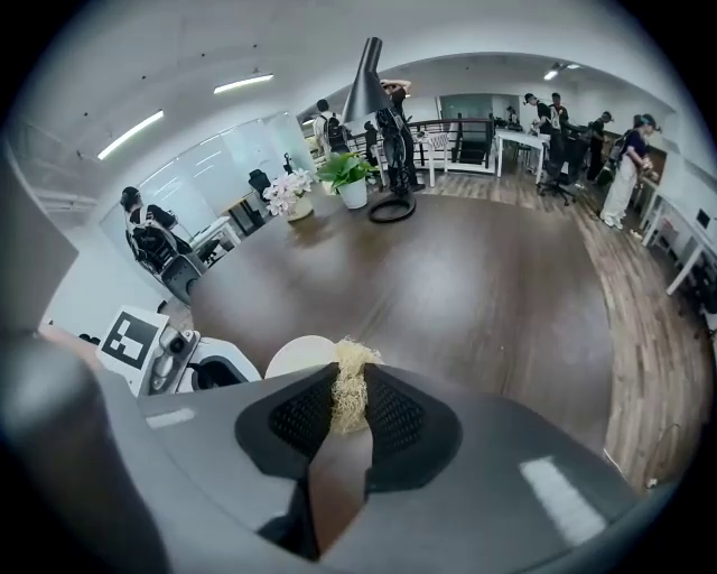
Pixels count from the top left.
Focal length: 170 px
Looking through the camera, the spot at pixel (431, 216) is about 41cm away.
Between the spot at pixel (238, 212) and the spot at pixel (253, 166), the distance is 125cm.
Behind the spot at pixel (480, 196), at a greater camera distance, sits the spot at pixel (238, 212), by 145cm.
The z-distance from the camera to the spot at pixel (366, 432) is 15cm.
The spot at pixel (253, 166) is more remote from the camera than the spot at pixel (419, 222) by 290cm.
